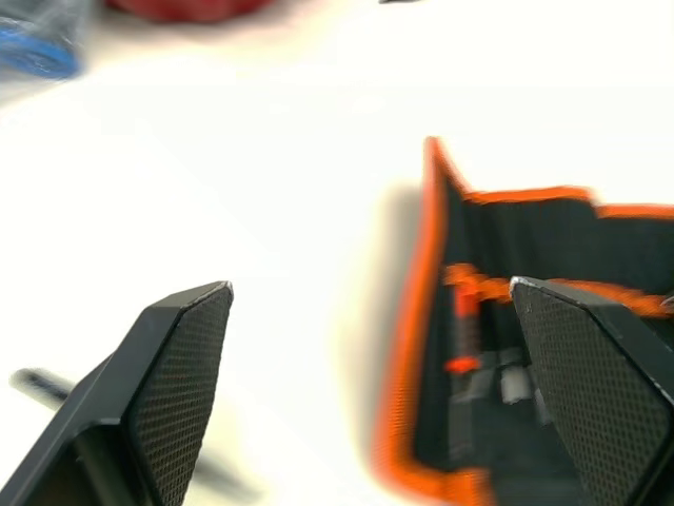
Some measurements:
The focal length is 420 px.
The depth at the point at <435, 331> is 19.2 cm.
The camera sees the point at <623, 324> at a depth of 6.9 cm.
The depth of the point at <418, 337> is 18.8 cm.
